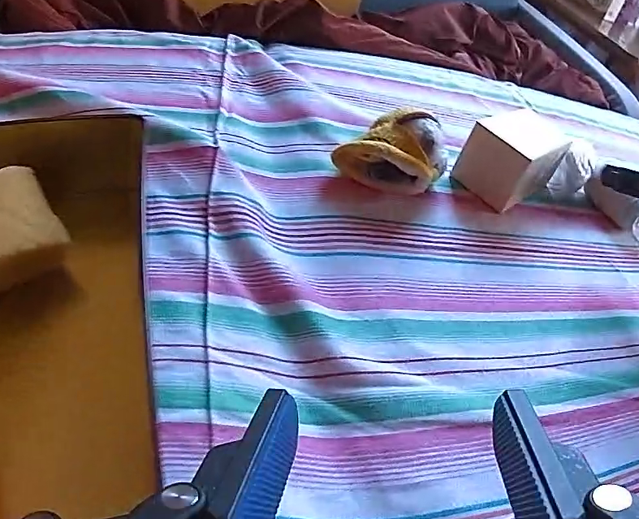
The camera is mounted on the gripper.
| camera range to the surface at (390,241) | 29.5 centimeters |
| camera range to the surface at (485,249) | 31.1 centimeters |
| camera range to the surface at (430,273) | 28.3 centimeters |
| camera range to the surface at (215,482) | 8.5 centimeters |
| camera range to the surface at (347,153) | 31.7 centimeters |
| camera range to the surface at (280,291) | 24.9 centimeters |
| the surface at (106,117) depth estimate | 24.2 centimeters |
